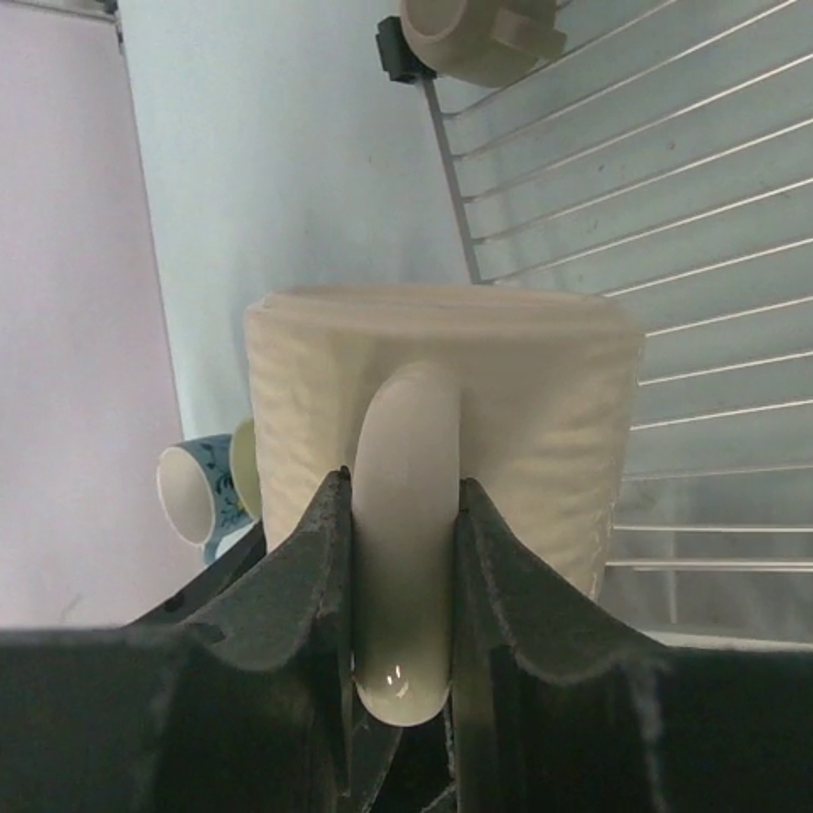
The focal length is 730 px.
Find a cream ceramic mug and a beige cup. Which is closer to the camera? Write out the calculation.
Cream ceramic mug: at (427, 385), depth ≈ 12.9 cm
Beige cup: at (481, 41), depth ≈ 33.7 cm
Depths: 12.9 < 33.7
Closer to the camera: cream ceramic mug
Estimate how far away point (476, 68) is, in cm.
35.3
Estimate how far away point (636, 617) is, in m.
0.447
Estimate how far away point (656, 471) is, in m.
0.418
